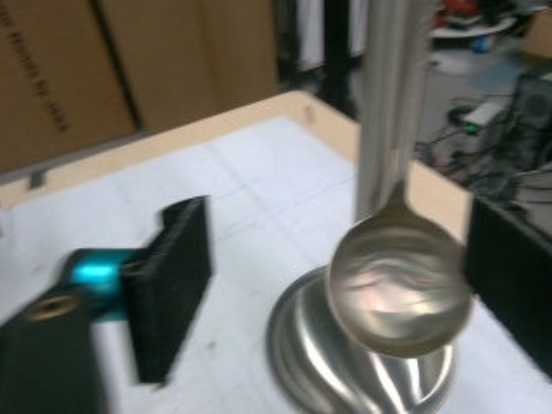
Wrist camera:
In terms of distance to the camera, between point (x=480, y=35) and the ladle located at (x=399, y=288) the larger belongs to point (x=480, y=35).
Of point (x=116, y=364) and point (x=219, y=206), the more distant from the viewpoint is point (x=219, y=206).
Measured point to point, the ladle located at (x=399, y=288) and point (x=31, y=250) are 39.0 cm apart.
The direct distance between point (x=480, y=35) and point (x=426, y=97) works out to 87.7 cm.
